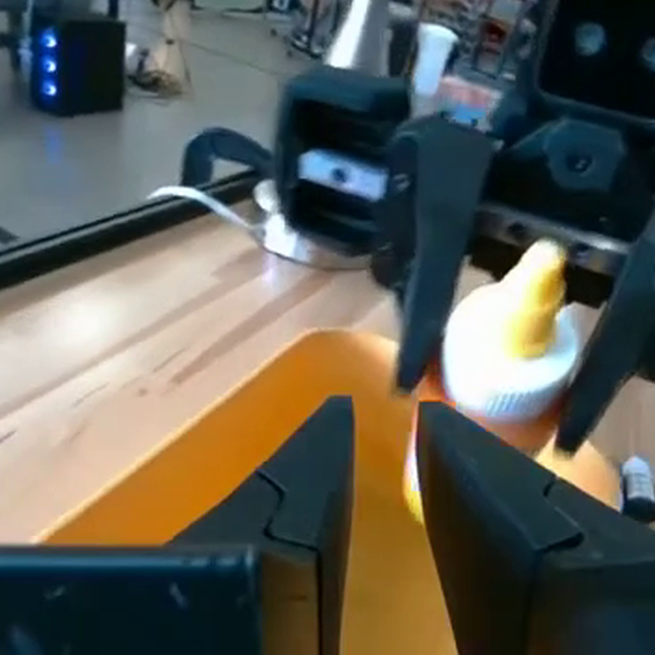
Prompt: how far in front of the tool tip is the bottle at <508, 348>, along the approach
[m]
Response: 0.027m

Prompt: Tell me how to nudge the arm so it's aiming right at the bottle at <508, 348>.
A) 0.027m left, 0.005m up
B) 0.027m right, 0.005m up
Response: B)

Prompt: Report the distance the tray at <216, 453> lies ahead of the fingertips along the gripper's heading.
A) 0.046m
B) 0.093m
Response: B)

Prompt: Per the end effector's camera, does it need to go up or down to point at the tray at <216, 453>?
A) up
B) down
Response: B)

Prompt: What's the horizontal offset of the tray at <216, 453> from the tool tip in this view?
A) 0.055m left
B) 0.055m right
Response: A)

